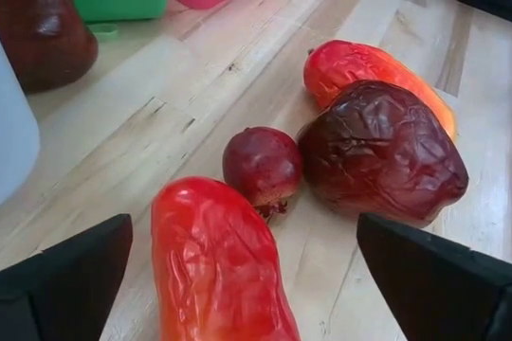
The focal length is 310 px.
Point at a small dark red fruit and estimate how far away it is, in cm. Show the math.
Pixel: (264, 168)
Opposite edges: (233, 136), (294, 193)
Span in the image = sqrt((294 - 233)^2 + (193 - 136)^2) = 83 px
Real span ≈ 4.8 cm
Depth = focal length * real span / span in the image = 310 * 4.8 / 83 = 17.9 cm
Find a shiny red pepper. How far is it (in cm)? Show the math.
Pixel: (219, 265)
Opposite edges: (154, 268), (278, 255)
Span in the image = sqrt((278 - 154)^2 + (268 - 255)^2) = 125 px
Real span ≈ 5.2 cm
Depth = focal length * real span / span in the image = 310 * 5.2 / 125 = 12.9 cm
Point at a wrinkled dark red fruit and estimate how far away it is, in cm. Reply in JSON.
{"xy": [380, 152], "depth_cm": 15.4}
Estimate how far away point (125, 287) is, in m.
0.160
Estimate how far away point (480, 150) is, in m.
0.254
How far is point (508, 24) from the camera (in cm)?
38.6
